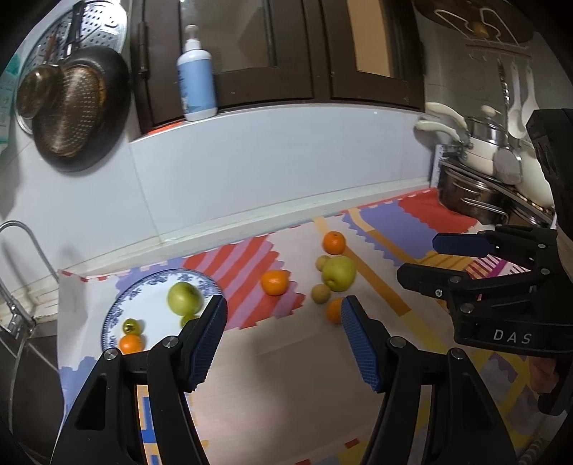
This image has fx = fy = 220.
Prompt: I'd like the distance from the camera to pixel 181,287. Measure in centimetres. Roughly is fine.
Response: 27 centimetres

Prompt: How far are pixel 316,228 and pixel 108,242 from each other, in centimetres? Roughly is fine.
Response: 43 centimetres

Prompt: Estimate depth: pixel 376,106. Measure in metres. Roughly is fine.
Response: 0.43 metres

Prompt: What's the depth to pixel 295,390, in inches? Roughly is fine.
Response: 8 inches

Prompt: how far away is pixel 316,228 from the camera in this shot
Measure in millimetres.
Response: 438 millimetres

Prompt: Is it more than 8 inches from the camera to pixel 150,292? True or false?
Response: True

